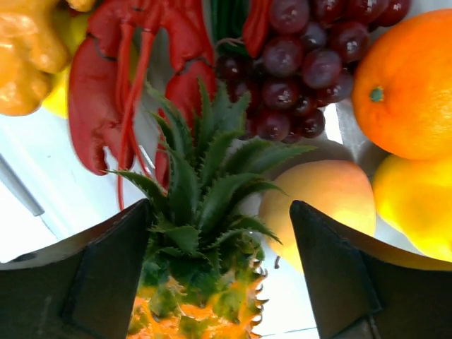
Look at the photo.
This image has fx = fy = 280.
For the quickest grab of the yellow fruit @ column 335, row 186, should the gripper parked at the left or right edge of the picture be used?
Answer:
Right
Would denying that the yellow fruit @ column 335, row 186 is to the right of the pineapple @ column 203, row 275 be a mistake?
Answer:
Yes
